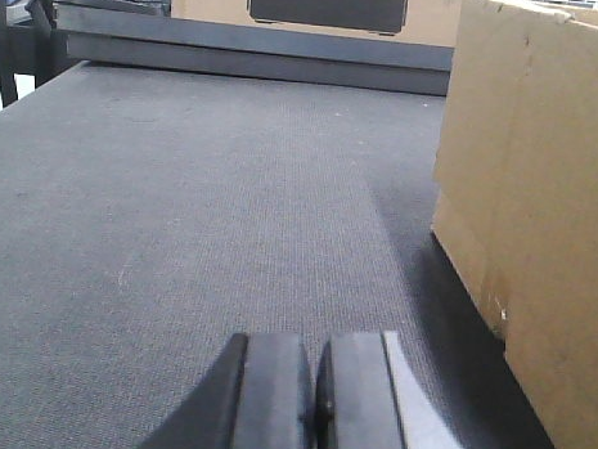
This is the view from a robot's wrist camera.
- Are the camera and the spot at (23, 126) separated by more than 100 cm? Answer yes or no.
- no
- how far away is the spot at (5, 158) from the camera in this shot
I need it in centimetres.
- Approximately 60.3 cm.
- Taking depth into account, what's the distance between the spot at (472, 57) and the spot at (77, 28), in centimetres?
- roughly 68.4 cm
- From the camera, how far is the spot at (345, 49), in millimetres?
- Around 959 mm.
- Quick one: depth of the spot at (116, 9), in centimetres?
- About 125.0 cm.
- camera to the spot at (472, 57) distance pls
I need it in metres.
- Maybe 0.435 m.
